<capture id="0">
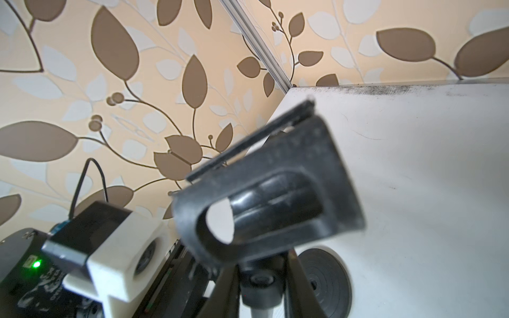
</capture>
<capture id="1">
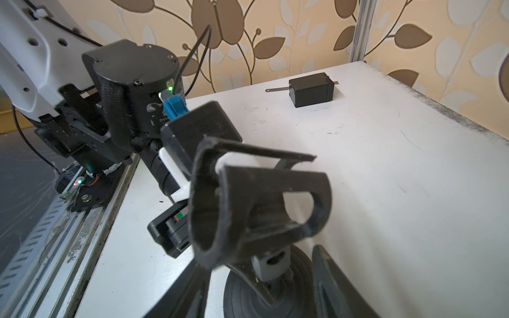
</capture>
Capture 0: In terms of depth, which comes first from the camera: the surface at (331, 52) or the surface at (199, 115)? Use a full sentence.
Of the surface at (199, 115) and the surface at (331, 52), the one nearer the lens is the surface at (331, 52).
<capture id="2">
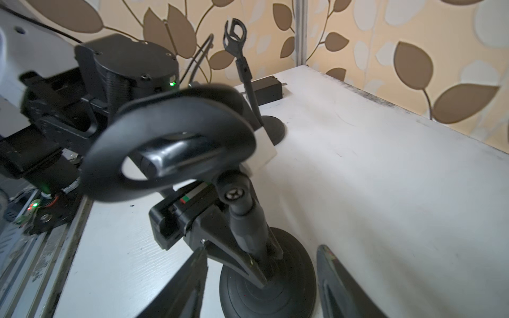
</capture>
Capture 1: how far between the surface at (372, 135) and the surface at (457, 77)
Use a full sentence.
Measured in 3D, the distance from the surface at (372, 135) to the surface at (457, 77) is 225 millimetres.
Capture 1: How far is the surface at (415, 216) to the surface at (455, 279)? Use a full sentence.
A string stretched from the surface at (415, 216) to the surface at (455, 279) would measure 71 millimetres.
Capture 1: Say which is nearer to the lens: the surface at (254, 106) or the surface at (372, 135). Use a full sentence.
Of the surface at (254, 106) and the surface at (372, 135), the one in front from the camera's view is the surface at (372, 135).
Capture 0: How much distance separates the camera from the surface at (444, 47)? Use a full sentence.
The photo places the surface at (444, 47) at a depth of 322 millimetres.
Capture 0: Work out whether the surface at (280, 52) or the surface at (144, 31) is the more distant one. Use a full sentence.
Checking the surface at (280, 52) against the surface at (144, 31), the farther from the camera turns out to be the surface at (280, 52).
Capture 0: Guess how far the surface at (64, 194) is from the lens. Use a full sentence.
The distance between the lens and the surface at (64, 194) is 499 millimetres.
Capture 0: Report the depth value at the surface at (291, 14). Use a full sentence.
Seen from the camera, the surface at (291, 14) lies at a depth of 468 millimetres.
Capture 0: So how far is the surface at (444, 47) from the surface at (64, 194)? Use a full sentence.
The Euclidean distance from the surface at (444, 47) to the surface at (64, 194) measures 947 millimetres.
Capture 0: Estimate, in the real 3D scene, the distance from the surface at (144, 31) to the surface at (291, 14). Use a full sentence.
The direct distance between the surface at (144, 31) and the surface at (291, 14) works out to 402 millimetres.
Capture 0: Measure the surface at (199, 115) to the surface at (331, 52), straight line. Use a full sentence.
The distance separating the surface at (199, 115) and the surface at (331, 52) is roughly 448 millimetres.
